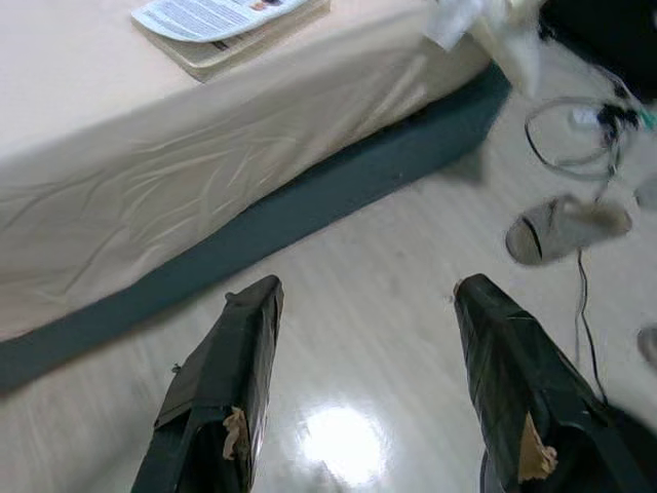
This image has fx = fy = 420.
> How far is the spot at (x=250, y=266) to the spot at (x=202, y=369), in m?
0.78m
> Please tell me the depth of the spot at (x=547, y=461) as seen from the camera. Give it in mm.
63mm
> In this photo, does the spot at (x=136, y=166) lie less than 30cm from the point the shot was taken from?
no
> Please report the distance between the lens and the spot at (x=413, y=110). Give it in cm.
66cm
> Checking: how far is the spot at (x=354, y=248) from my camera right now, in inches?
34in
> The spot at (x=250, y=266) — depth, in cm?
84cm
